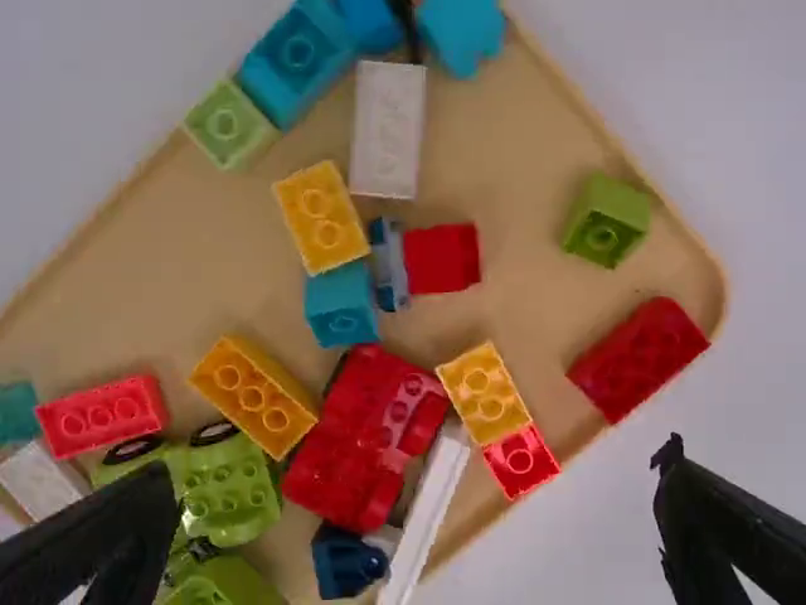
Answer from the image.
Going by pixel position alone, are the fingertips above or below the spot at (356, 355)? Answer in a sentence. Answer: The fingertips appear below the spot at (356, 355) in the photo.
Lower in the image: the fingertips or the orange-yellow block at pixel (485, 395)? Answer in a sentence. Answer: The fingertips are lower in the image.
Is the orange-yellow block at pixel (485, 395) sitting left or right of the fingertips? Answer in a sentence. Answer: Pretty sure it's right.
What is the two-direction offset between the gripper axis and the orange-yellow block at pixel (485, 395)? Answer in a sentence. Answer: You'd move 3.6 cm right and 7.8 cm down.
